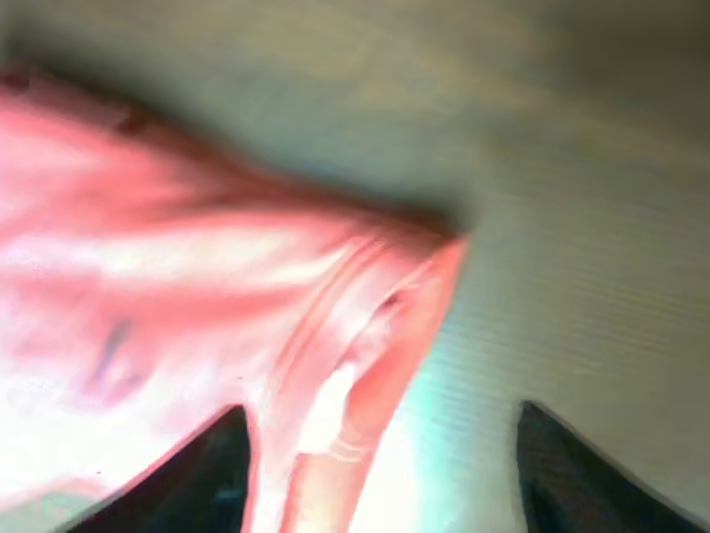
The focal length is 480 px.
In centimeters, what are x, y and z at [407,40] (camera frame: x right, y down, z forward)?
(2.2, -9.4, 19.7)

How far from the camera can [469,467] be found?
232 millimetres

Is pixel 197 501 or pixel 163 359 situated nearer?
pixel 197 501

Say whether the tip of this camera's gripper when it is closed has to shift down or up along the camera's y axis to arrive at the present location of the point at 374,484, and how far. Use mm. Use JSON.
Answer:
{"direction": "down", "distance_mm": 76}

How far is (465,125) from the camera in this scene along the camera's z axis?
19.9 cm

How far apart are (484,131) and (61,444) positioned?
25.9 centimetres

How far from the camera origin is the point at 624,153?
189 millimetres

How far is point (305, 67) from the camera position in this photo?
0.207m

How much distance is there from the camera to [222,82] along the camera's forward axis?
21.6 cm

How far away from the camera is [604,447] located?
21.7 centimetres

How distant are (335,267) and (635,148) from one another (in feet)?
0.433

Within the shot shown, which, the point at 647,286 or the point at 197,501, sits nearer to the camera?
the point at 197,501

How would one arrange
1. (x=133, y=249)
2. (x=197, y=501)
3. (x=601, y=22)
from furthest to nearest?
(x=133, y=249), (x=601, y=22), (x=197, y=501)

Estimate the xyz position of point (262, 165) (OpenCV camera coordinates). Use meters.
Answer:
(-0.042, -0.046, 0.220)

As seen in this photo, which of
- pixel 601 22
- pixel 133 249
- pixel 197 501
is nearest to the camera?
pixel 197 501

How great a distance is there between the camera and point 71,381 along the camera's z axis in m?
0.241

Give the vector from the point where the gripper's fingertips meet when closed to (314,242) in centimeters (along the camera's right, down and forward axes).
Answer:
(-2.1, -4.5, 10.5)

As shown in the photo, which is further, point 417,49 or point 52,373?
point 52,373

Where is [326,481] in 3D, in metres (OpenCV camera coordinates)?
(-0.014, 0.105, 0.235)

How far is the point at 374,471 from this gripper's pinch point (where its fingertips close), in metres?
0.162

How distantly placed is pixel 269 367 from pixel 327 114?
0.114 m

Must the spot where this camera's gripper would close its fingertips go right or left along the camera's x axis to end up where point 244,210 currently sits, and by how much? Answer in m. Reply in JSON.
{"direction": "left", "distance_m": 0.052}

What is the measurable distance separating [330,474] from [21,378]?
16.1 centimetres

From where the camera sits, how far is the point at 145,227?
217 mm

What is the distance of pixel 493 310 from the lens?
214 mm

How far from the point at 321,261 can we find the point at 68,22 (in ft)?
0.529

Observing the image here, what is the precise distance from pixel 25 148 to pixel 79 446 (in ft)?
0.485
